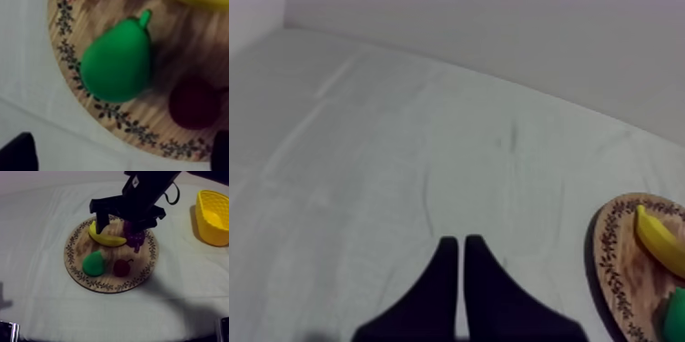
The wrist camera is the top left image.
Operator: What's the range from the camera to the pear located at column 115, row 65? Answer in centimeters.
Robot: approximately 26.9 centimeters
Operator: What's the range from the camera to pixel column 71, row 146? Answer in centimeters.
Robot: approximately 36.5 centimeters
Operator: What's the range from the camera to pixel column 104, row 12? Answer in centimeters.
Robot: approximately 31.1 centimeters
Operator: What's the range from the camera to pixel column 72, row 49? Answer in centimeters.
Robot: approximately 32.8 centimeters
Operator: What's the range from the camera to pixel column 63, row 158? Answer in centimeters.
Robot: approximately 37.4 centimeters
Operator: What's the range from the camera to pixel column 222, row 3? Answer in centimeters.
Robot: approximately 23.7 centimeters
